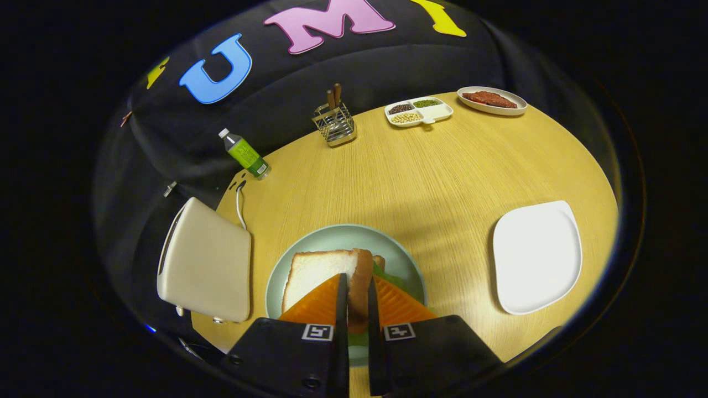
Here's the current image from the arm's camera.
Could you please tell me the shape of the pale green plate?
Round
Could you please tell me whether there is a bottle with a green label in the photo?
Yes, there is a bottle with a green label.
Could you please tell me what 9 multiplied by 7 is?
63
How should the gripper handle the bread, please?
Grip it gently so that it doesn't get squashed or torn.
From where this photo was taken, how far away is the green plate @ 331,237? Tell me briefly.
I'd estimate 23.7 centimeters.
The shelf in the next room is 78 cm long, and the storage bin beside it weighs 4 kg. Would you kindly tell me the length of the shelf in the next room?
78 cm
